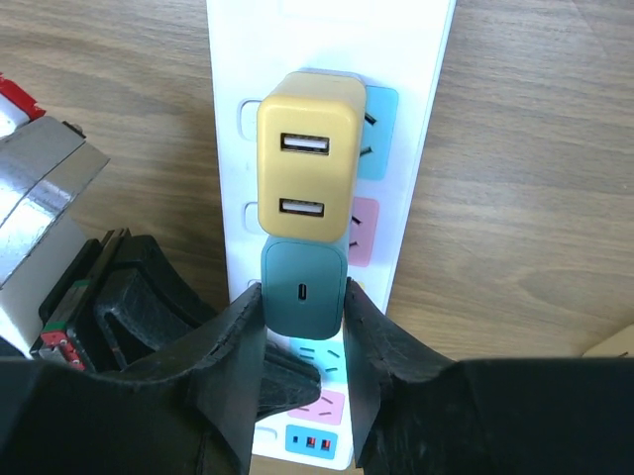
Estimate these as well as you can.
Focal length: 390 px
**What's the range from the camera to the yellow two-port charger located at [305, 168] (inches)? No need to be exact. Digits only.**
4

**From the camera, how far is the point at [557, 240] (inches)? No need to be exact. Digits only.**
8

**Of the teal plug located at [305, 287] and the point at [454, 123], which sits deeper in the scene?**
point at [454, 123]

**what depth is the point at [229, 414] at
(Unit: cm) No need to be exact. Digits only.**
9

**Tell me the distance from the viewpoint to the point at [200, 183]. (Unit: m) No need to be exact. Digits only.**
0.21

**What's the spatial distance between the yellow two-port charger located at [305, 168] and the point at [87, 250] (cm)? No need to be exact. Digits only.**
12

